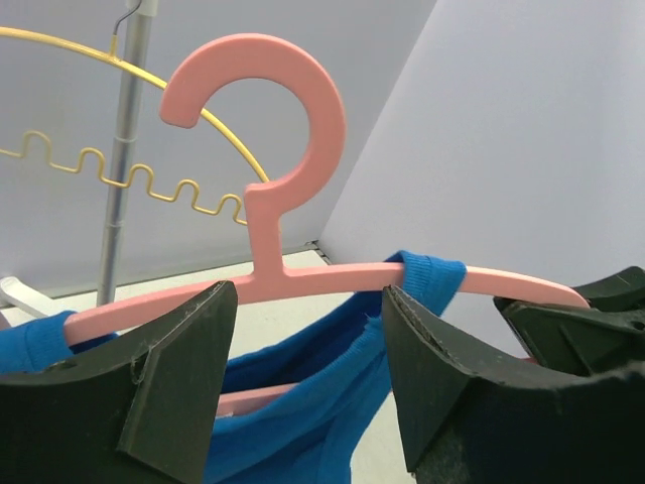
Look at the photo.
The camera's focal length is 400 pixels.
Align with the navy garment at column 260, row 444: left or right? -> left
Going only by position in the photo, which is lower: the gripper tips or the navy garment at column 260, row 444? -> the navy garment at column 260, row 444
